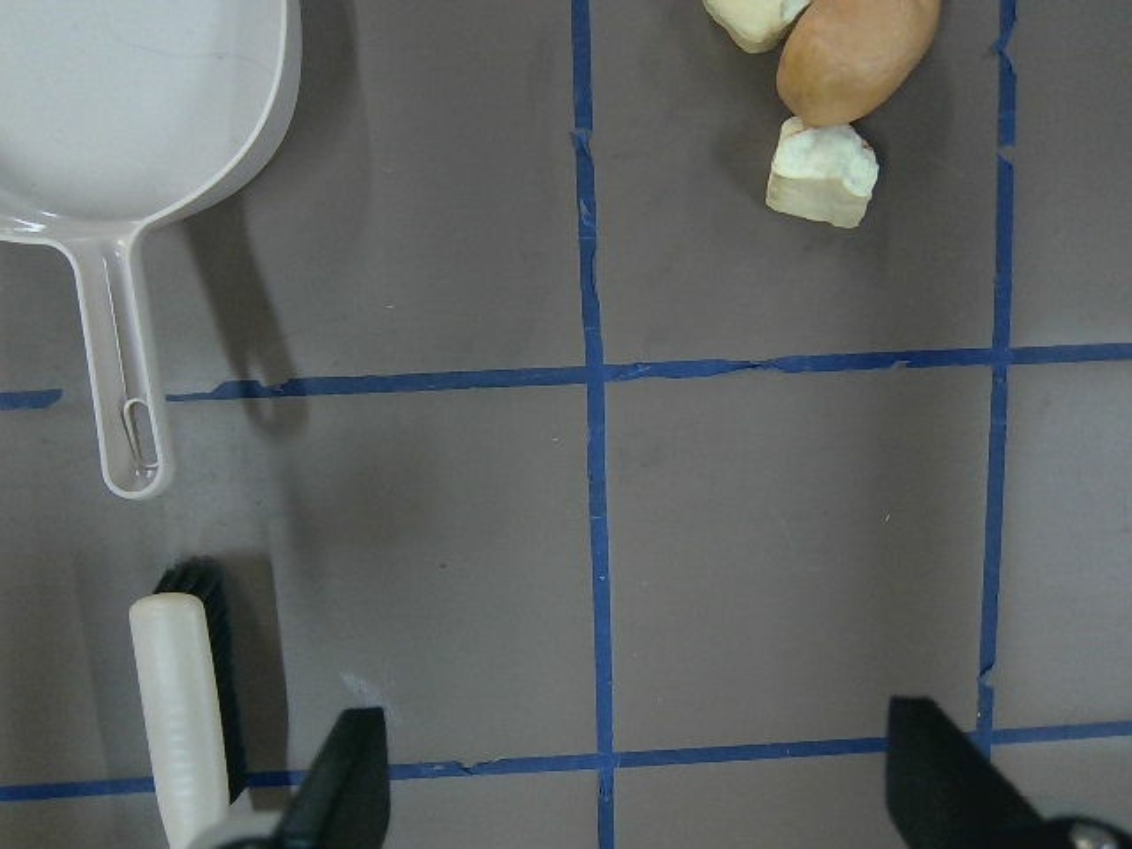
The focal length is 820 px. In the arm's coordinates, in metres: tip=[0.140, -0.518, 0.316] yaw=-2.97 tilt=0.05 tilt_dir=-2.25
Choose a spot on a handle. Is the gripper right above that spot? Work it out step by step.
Handle: pixel (131, 423)
Where the gripper would land: (573, 479)
Offset right in the picture ~ -0.214 m
Offset up in the picture ~ 0.045 m
Picture right, in the arm's axes = (cos(yaw), sin(yaw)) = (cos(-2.97), sin(-2.97)) = (-0.985, -0.171)
Picture up, in the arm's axes = (-sin(yaw), cos(yaw)) = (0.171, -0.985)
Move = offset right * picture right + offset up * picture up = -0.214 * (-0.985, -0.171) + 0.045 * (0.171, -0.985) = (0.218, -0.008) m
New position = tip + move = (0.140, -0.518) + (0.218, -0.008) = (0.358, -0.526) m
Distance to move = sqrt(0.218**2 + (-0.008)**2) = 0.218 m
Lined up (within 0.02 m)? 0.218 >= 0.02, so no
